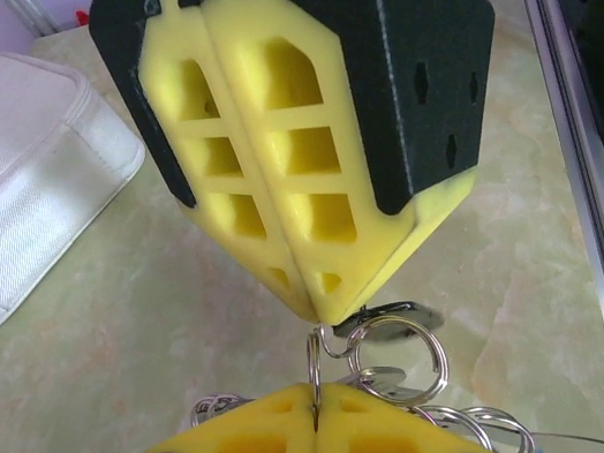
1. Of the silver blade located at (571, 451) and the white rounded square box located at (23, 181), which one is farther from the camera? Return JSON.
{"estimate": "white rounded square box"}
2. Would you say the point at (273, 244) sits under 4 cm away from the camera? Return JSON.
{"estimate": false}
3. Give the depth of the point at (520, 231) relative to the camera. Use centimeters. Return JSON.
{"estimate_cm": 29.5}
4. The point at (285, 219) further away than the point at (209, 248)? Return JSON.
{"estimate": false}
